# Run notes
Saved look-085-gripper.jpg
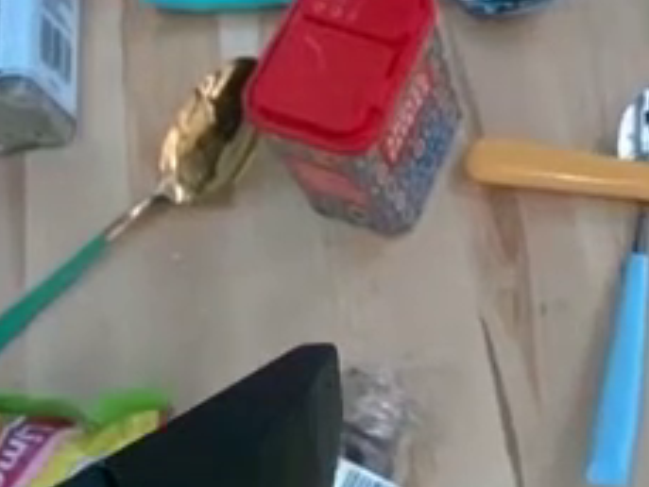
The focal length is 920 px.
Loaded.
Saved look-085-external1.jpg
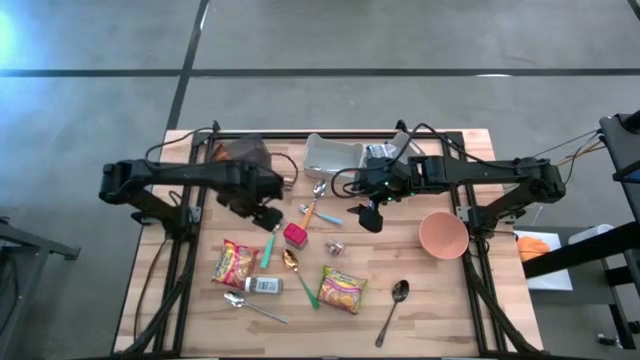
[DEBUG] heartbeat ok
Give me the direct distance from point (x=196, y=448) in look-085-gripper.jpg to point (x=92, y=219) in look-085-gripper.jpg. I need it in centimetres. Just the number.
33.3
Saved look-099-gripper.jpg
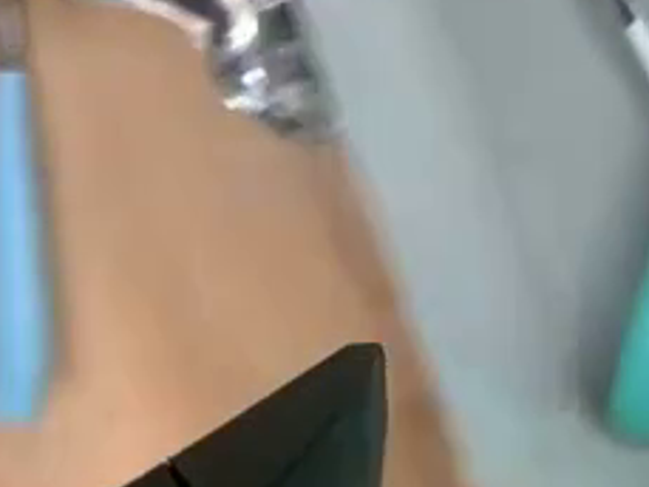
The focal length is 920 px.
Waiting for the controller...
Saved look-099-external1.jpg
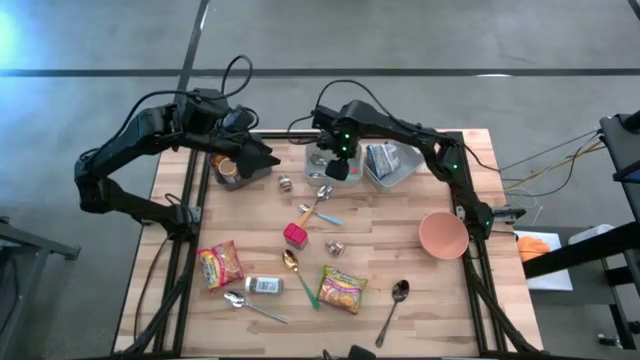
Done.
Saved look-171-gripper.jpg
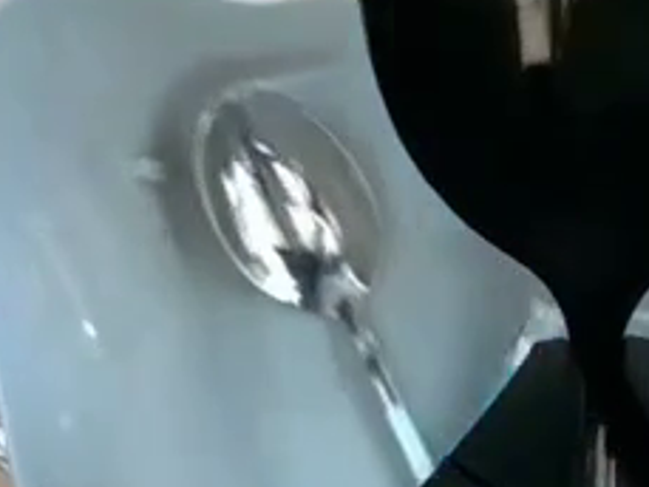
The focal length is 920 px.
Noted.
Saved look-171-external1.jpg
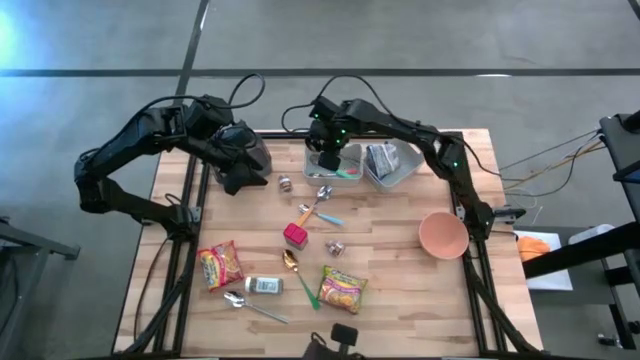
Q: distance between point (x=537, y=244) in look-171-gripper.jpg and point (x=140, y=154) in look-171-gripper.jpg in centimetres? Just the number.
13.9
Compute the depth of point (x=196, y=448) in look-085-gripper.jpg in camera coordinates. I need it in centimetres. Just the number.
8.1
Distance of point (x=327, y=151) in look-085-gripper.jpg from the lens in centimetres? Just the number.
30.3
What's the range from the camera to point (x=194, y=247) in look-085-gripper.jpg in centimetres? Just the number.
38.7
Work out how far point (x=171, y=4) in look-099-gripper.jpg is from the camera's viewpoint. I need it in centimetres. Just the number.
22.8
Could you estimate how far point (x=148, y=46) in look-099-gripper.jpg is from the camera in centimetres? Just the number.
23.5
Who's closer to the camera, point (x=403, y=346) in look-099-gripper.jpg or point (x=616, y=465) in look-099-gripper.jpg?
point (x=616, y=465) in look-099-gripper.jpg
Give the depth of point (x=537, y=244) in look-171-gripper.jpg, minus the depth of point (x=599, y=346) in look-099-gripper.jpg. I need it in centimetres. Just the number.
-12.5
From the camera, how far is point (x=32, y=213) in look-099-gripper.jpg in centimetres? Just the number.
24.8
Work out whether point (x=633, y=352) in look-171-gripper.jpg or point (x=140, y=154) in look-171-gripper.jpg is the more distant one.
point (x=140, y=154) in look-171-gripper.jpg
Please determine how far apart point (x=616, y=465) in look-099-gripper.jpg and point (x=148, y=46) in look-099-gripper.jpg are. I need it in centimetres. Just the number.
14.9
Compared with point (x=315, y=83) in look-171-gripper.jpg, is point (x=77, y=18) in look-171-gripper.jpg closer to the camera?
yes
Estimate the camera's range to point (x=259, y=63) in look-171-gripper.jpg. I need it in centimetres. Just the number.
20.8
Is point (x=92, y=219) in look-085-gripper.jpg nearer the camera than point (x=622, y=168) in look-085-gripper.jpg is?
no
